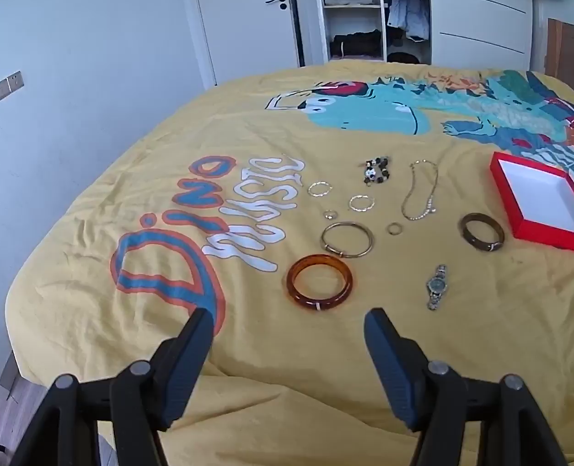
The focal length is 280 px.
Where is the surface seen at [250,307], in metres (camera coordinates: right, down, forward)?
(-0.042, 0.085, 0.312)

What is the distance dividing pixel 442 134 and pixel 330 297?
0.52 meters

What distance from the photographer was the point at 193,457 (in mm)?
180

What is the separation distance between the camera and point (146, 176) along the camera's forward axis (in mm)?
660

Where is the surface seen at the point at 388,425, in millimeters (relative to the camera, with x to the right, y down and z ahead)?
(92, 173, 197)

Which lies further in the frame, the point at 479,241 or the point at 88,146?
the point at 88,146

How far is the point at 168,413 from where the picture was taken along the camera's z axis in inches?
2.41

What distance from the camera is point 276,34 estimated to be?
1745 millimetres

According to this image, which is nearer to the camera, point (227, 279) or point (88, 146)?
point (227, 279)

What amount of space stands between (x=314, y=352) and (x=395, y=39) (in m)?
1.85

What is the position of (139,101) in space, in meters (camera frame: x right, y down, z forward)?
(-0.989, -0.883, 1.545)

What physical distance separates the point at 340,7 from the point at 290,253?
1735 millimetres

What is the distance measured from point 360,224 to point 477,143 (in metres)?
0.40

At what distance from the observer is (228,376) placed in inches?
10.18

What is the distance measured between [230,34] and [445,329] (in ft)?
8.07

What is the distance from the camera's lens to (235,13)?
1.70 meters

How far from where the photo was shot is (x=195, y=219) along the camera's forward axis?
17.96 inches

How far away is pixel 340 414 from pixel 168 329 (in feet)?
0.68

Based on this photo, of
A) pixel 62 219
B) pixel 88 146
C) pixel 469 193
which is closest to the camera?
pixel 469 193

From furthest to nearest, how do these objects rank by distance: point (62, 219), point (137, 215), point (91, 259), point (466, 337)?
point (62, 219) → point (137, 215) → point (91, 259) → point (466, 337)

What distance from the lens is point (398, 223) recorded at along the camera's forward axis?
1.262 ft

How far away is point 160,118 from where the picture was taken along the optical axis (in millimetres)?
1768

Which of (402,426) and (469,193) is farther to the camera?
(469,193)
